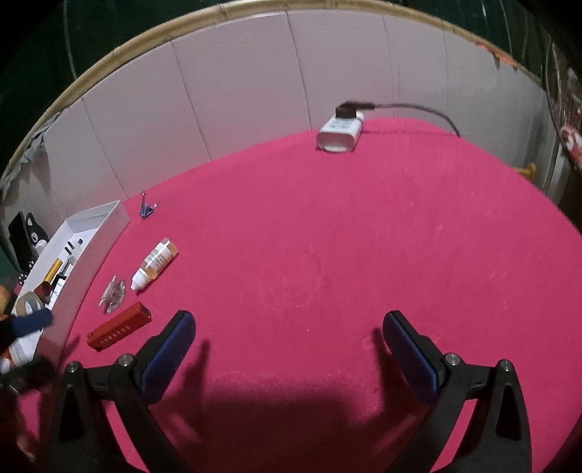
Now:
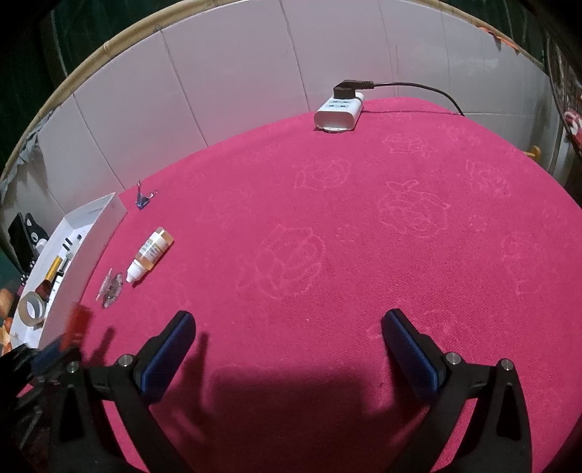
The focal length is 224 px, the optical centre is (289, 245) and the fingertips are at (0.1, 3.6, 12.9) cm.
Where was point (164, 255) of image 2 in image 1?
[168, 265]
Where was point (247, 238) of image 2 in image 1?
[250, 253]
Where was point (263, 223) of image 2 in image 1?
[266, 240]
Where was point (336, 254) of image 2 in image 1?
[335, 272]
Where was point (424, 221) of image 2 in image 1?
[417, 243]
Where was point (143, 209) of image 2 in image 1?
[146, 219]
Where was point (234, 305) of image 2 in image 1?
[237, 316]
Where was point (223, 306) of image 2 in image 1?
[226, 317]
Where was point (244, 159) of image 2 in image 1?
[248, 175]
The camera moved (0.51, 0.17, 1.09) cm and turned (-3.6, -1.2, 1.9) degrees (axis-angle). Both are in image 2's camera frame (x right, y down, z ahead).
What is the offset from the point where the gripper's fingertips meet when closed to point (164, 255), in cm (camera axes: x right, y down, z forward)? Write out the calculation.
In image 1: (168, 265)
Lens distortion: too large to triangulate
Depth ≈ 19.2 cm
Right of the camera ≈ -12.1 cm
Down from the camera ≈ 0.9 cm
From the fingertips = (right, down, depth) - fingertips = (-12.1, 0.9, 19.2) - (0.1, 3.6, 12.9) = (-12.2, -2.7, 6.3) cm
Between the fingers? no
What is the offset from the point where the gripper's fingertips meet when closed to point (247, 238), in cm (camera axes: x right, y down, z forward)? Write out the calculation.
In image 1: (250, 253)
Lens distortion: small
With the camera's turn undone = (250, 253) rotated by (3.6, 1.2, -1.9) degrees = (255, 240)
Shift in x = 255 - 247 = 8 px, too small to triangulate
Depth ≈ 17.7 cm
Right of the camera = (x - centre x) * depth / focal length = (247 - 289) * 17.7 / 224 = -3.3 cm
Down from the camera = (y - centre y) * depth / focal length = (238 - 245) * 17.7 / 224 = -0.6 cm
From the fingertips = (right, down, depth) - fingertips = (-3.3, -0.6, 17.7) - (0.1, 3.6, 12.9) = (-3.4, -4.2, 4.8) cm
Between the fingers? no
